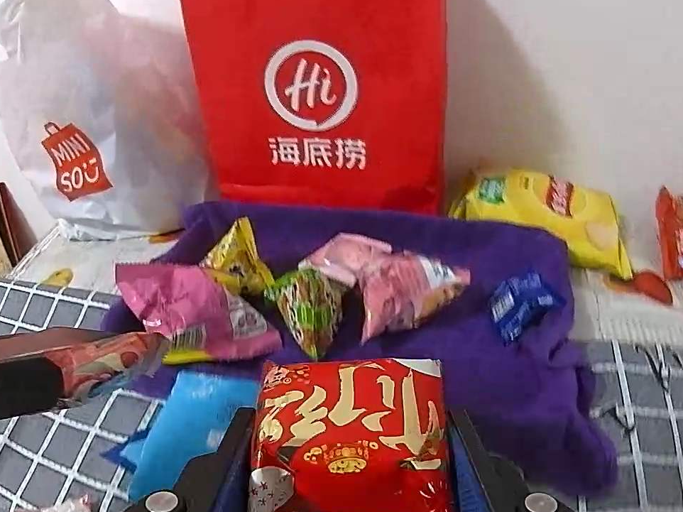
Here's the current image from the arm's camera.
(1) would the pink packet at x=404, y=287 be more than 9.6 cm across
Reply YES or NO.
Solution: NO
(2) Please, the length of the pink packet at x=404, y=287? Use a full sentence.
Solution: The object referred to as the pink packet at x=404, y=287 is roughly 7.8 cm long.
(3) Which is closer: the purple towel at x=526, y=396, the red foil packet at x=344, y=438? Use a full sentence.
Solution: Between the red foil packet at x=344, y=438 and the purple towel at x=526, y=396, the nearer to the camera turns out to be the red foil packet.
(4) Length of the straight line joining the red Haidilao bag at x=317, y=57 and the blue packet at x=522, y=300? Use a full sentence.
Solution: The real-world distance between the red Haidilao bag at x=317, y=57 and the blue packet at x=522, y=300 is approximately 25.6 cm.
